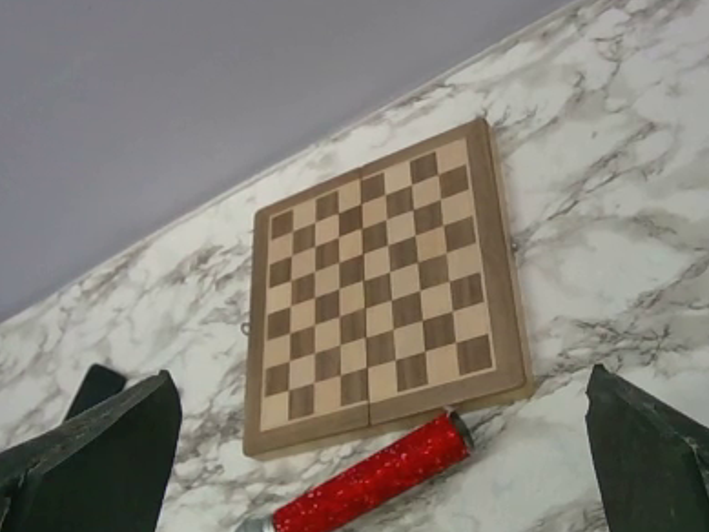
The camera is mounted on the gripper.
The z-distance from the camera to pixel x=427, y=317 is 25 inches.
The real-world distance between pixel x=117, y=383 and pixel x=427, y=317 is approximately 17 inches.
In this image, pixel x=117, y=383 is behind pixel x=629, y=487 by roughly 29 inches.
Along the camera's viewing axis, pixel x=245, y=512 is 27 inches out.
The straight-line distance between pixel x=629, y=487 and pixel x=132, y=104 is 31 inches.
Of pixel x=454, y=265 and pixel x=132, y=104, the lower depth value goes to pixel x=454, y=265.
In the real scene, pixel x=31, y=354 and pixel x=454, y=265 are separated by 26 inches, point to point.
